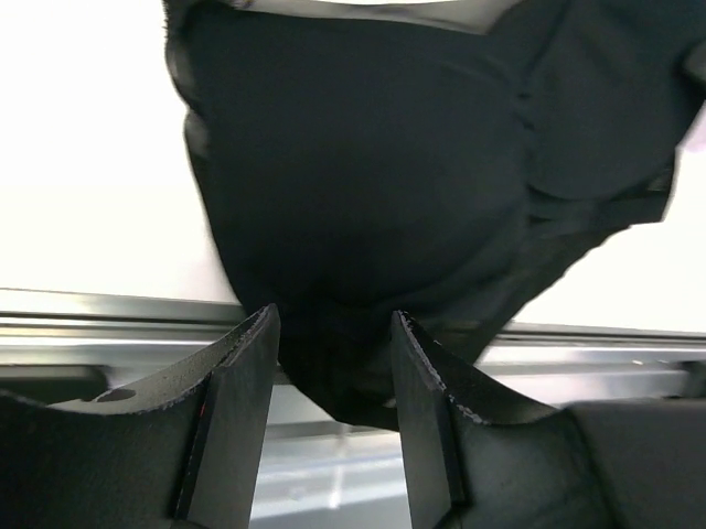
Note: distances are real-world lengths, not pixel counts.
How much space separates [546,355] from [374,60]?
0.200 metres

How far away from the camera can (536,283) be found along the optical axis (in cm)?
24.8

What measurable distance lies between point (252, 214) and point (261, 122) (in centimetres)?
3.5

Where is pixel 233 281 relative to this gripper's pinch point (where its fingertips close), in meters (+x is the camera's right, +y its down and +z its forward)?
(-0.042, -0.012, 0.026)

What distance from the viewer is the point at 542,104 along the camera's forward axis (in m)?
0.199

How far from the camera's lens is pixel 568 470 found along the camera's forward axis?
0.118 ft

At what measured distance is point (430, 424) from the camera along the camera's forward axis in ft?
0.255

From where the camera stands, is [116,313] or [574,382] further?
[574,382]

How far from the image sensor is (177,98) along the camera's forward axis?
15.4cm

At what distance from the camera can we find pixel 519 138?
199mm

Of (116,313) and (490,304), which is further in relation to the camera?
(490,304)

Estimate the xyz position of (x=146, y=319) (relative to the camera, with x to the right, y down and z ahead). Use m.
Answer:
(-0.079, 0.020, 0.166)

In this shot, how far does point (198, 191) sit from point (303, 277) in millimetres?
54

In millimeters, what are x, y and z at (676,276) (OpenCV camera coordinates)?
(234, 6, 307)

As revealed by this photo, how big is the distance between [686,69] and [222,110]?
21.8cm

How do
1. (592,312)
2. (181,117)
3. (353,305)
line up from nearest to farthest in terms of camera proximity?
(181,117) < (353,305) < (592,312)

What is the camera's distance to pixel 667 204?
0.248 m

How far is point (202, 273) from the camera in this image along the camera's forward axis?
0.564 feet

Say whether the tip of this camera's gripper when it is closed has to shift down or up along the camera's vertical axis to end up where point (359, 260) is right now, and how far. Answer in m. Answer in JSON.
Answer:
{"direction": "up", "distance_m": 0.021}

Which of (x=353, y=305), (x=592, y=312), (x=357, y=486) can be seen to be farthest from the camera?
(x=592, y=312)

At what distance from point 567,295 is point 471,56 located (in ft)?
0.513

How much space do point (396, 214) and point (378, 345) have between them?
0.062m

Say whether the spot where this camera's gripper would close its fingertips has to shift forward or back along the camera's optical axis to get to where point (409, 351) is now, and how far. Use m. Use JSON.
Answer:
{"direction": "back", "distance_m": 0.042}

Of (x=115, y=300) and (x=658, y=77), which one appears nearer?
(x=115, y=300)

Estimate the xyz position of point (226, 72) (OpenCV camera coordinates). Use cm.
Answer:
(-4.6, -7.2, 15.7)

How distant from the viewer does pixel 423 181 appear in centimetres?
18.8

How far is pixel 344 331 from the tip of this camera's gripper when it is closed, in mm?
50
